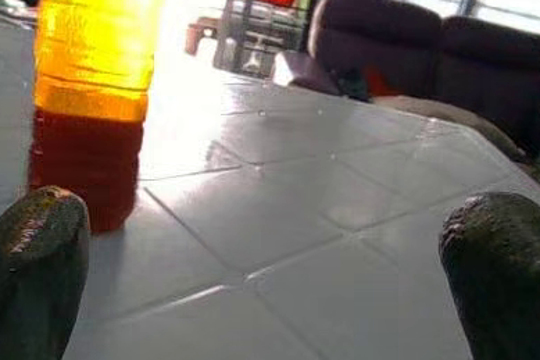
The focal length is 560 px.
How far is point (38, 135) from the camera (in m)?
0.263
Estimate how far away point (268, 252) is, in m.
0.297
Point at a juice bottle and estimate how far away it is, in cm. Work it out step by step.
Position in the image: (95, 27)
Endpoints: (35, 48), (155, 54)
Size in the image = √((155 − 35)² + (54 − 48)²) = 120 px
Real size ≈ 5.3 cm
Distance = focal length × real size ÷ size in the image = 560 × 5.3 ÷ 120 = 24.7 cm
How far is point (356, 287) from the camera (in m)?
0.279
